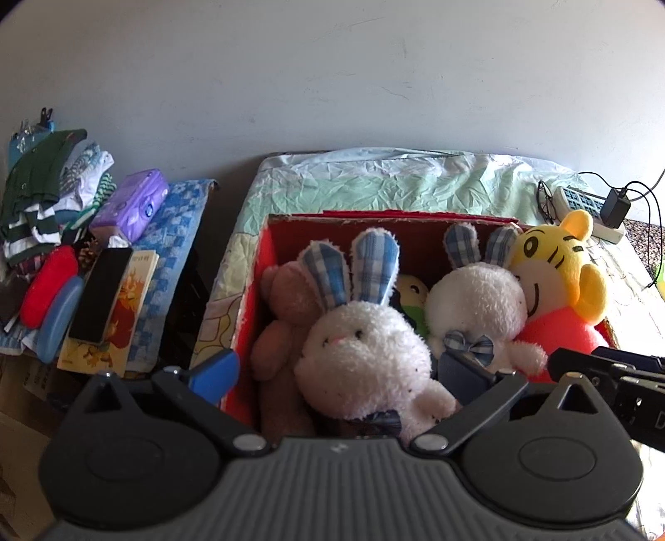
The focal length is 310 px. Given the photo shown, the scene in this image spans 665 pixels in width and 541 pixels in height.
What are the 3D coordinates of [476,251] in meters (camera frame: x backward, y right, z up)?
(-0.258, 0.120, 0.023)

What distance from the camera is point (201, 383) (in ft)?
0.33

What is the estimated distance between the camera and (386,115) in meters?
0.56

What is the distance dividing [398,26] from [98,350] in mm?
717

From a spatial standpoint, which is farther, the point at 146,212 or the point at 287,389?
the point at 146,212

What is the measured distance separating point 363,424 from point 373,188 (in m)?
0.42

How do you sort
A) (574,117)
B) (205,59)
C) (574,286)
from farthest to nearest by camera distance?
(574,117), (205,59), (574,286)

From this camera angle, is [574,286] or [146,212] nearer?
[574,286]

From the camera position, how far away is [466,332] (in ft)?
0.68

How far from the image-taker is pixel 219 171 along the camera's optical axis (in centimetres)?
65.2

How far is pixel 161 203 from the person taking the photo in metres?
0.52

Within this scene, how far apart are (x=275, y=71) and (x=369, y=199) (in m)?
0.32

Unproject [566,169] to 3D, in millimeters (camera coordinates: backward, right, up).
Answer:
(-603, 572, 275)

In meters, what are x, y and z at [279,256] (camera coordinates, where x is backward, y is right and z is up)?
(-0.302, -0.063, 0.020)

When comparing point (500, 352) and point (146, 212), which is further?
point (146, 212)

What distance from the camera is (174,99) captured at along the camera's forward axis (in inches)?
19.93

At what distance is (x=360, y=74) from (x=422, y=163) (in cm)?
21.5

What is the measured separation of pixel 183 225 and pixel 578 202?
2.439ft

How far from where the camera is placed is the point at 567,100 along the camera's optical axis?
483 mm

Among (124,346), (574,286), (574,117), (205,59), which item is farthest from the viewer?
(574,117)

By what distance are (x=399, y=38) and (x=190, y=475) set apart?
24.91 inches

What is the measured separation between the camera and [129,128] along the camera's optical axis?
53.4 cm

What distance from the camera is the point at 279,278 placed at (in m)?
0.24
